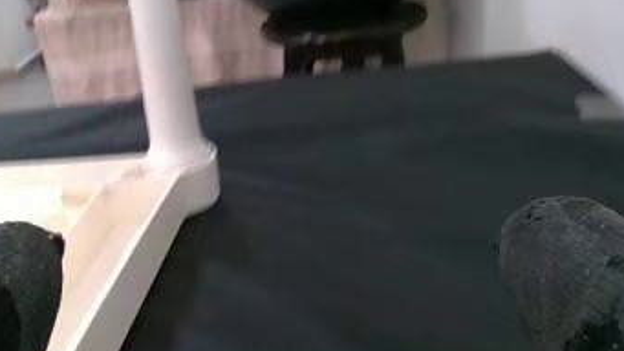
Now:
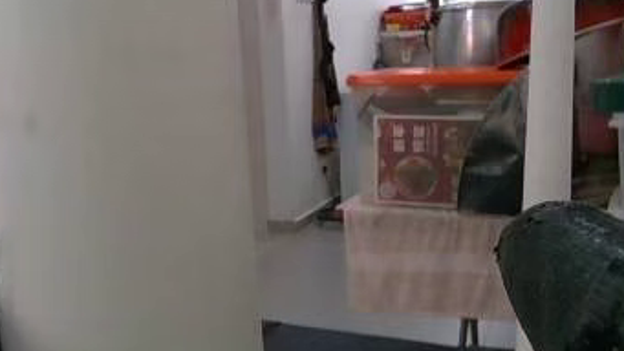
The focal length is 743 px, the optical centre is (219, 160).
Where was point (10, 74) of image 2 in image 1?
out of view
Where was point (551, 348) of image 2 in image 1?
on the gripper
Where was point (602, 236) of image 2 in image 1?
on the gripper
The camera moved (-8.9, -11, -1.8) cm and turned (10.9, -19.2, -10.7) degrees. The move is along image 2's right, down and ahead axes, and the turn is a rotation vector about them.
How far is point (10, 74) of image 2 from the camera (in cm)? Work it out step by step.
Match in image 1: out of view, so can't triangulate
Depth ≈ 7.2 cm
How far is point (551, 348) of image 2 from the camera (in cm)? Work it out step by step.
Match in image 1: it moves with the camera, so can't triangulate
Depth ≈ 8.2 cm
